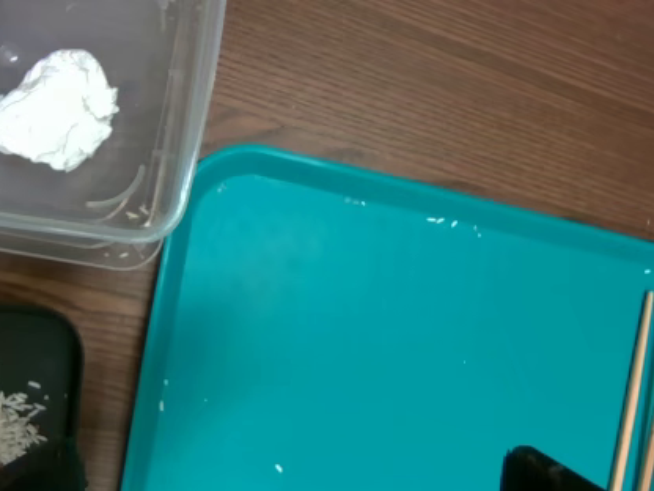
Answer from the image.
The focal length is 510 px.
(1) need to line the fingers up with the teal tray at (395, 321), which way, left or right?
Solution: right
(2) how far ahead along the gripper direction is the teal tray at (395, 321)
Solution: 22.2 cm
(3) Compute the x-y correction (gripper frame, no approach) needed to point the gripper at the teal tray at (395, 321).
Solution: right: 6.6 cm; down: 9.8 cm
